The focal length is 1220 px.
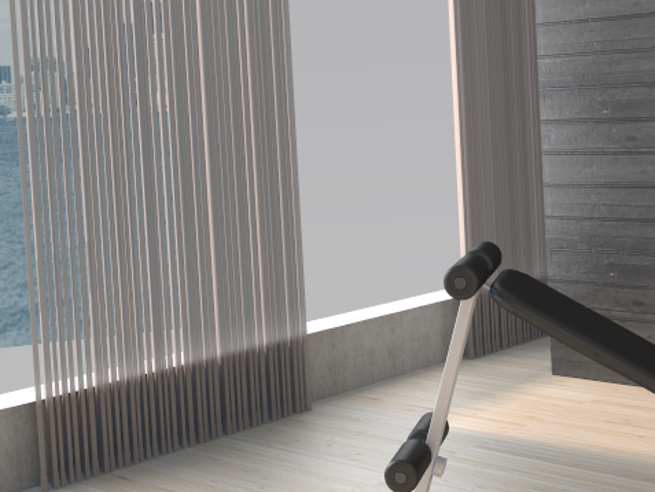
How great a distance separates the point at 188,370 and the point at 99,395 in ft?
1.12

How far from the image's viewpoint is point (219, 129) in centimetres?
425

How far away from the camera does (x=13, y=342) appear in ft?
108

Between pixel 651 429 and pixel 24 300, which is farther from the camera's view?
pixel 24 300

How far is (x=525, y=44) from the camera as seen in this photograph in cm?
538

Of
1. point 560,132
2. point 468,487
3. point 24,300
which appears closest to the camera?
point 468,487

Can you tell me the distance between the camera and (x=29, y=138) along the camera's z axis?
374 centimetres

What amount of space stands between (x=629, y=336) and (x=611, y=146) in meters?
1.67

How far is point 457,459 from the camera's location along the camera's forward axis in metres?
3.83

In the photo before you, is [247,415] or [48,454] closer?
[48,454]

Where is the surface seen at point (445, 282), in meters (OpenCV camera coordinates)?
(0.27, 0.08, 2.77)

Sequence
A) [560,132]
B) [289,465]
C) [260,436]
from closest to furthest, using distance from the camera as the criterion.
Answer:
[289,465] → [260,436] → [560,132]

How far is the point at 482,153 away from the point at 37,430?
2259mm

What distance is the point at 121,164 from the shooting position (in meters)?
3.95

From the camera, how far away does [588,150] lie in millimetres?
4574

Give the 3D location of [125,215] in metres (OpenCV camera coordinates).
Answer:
(-0.64, -0.10, 3.96)

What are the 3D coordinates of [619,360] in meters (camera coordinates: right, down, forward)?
(0.66, 0.26, 2.73)

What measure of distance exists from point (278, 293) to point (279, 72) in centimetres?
79

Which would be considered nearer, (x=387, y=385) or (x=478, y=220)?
(x=387, y=385)

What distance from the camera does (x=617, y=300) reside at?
4572mm

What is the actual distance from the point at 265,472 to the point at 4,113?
98.3 ft

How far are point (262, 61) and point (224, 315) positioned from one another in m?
0.90

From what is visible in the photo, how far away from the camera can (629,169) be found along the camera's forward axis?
175 inches
